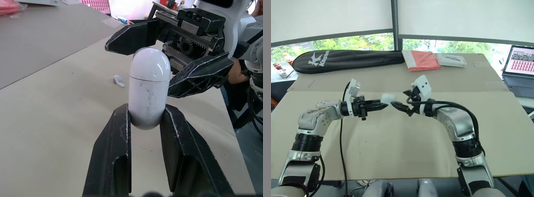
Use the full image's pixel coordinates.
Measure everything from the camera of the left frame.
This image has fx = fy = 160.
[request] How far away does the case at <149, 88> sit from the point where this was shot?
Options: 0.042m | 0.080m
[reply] 0.080m
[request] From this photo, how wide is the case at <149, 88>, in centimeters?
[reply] 2.0cm
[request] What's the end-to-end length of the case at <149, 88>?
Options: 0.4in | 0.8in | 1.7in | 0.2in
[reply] 1.7in
